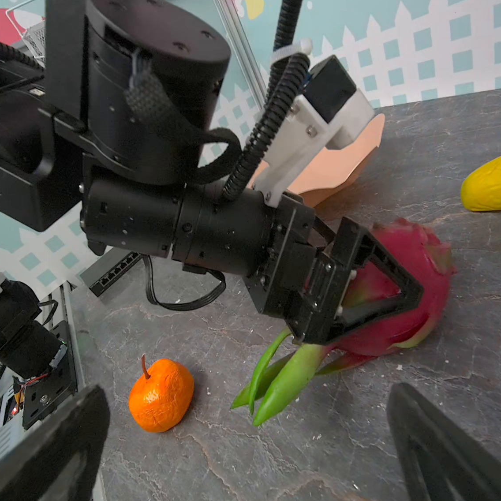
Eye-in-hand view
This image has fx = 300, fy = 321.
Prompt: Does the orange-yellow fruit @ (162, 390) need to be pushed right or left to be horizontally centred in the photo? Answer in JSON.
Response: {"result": "right"}

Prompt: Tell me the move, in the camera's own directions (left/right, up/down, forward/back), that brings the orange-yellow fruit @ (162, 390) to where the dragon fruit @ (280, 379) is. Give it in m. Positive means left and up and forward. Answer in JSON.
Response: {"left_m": -0.10, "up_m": 0.05, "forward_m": -0.08}

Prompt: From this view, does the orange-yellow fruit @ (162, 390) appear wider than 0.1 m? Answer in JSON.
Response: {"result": false}

